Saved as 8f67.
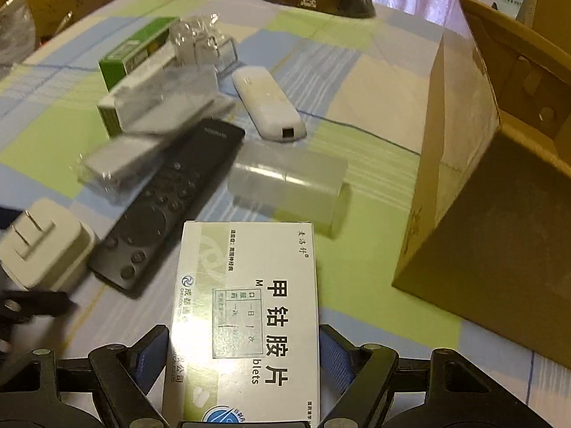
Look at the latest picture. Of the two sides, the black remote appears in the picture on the left.
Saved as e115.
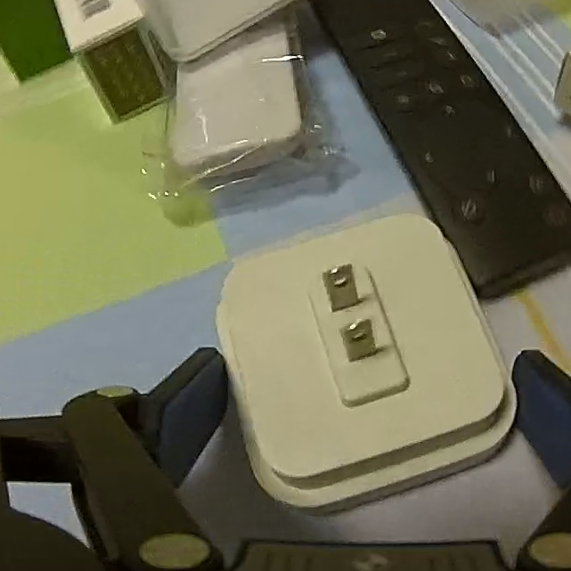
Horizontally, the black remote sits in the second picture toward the right.
